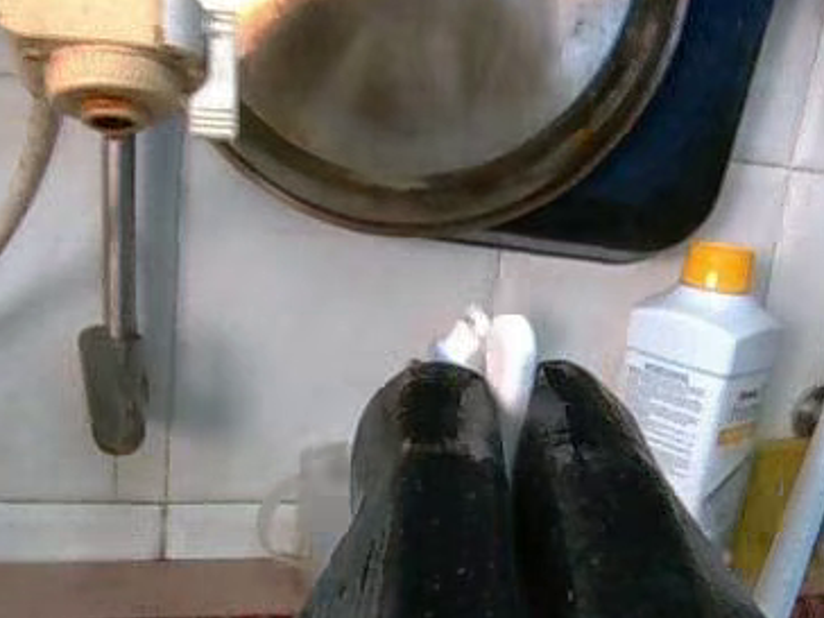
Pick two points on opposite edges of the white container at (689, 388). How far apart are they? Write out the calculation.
Real size: about 8.2 cm
Edge pixels: (624, 374), (761, 405)
Size in pixels = sqrt((761 - 624)^2 + (405 - 374)^2) = 140 px
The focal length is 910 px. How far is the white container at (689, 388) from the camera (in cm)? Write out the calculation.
Distance = focal length * real size / size in pixels = 910 * 8.2 / 140 = 53.3 cm
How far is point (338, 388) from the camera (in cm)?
55.2
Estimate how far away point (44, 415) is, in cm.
51.0
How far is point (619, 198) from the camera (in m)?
0.521
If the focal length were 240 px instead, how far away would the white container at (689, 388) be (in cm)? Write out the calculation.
Distance = focal length * real size / size in pixels = 240 * 8.2 / 140 = 14.1 cm
